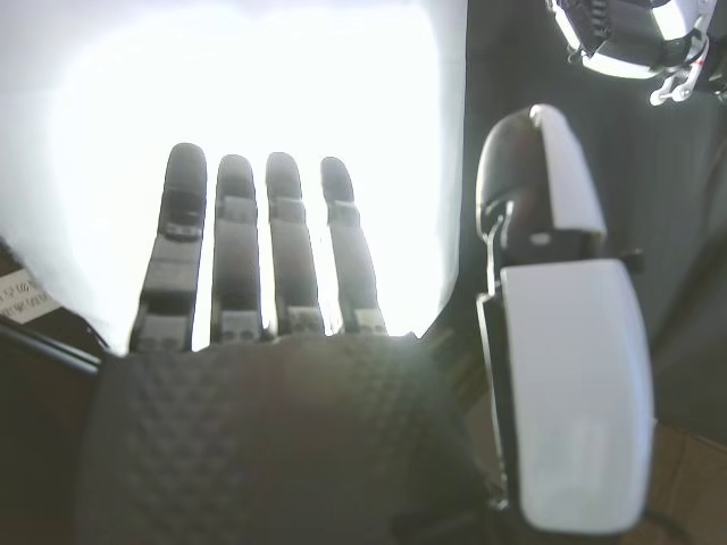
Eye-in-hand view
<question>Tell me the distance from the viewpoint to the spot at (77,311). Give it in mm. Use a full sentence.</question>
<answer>In this image, the depth of the spot at (77,311) is roughly 330 mm.</answer>
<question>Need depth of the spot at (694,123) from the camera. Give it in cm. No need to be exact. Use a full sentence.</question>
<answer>The camera sees the spot at (694,123) at a depth of 60 cm.</answer>
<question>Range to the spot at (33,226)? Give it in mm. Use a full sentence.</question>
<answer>Relative to the camera, the spot at (33,226) sits at a depth of 286 mm.</answer>
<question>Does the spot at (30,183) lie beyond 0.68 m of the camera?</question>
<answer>no</answer>
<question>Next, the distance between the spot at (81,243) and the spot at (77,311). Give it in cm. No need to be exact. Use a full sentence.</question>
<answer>Measured in 3D, the distance from the spot at (81,243) to the spot at (77,311) is 7 cm.</answer>
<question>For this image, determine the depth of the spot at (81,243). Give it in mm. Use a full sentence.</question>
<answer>The spot at (81,243) appears at a camera distance of 316 mm.</answer>
